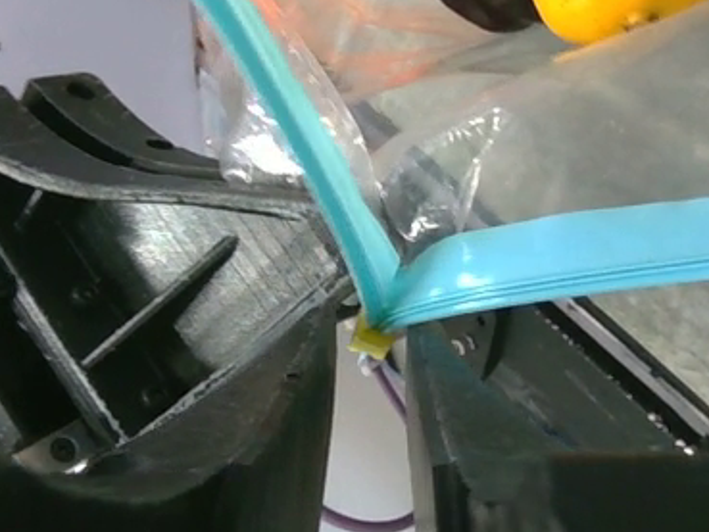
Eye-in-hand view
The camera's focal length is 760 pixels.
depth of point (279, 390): 10.7 centimetres
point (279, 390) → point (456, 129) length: 28.5 centimetres
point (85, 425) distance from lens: 18.0 centimetres
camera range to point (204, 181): 16.6 centimetres
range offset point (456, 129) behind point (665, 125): 10.9 centimetres
